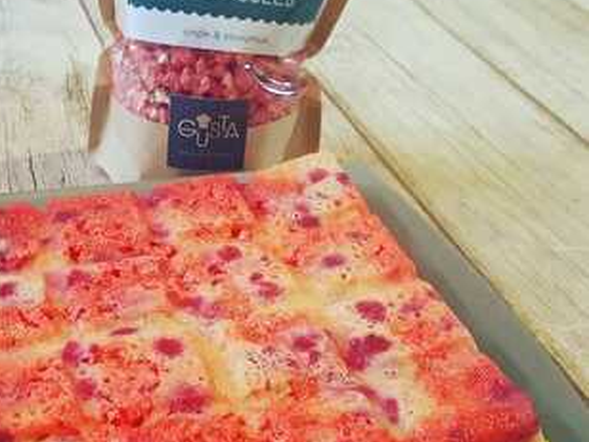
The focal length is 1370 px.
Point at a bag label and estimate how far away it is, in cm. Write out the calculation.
Location: (207, 132)
Edge pixels: (169, 129), (245, 138)
Size in pixels = √((245 - 169)² + (138 - 129)²) = 77 px
Physical size ≈ 3.3 cm
Depth = focal length · physical size / size in pixels = 1370 · 3.3 / 77 = 58.7 cm
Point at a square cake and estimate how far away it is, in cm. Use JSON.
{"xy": [199, 391], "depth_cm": 46.6}
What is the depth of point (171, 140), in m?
0.599
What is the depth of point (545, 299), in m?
0.571
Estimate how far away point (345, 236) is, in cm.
52.9
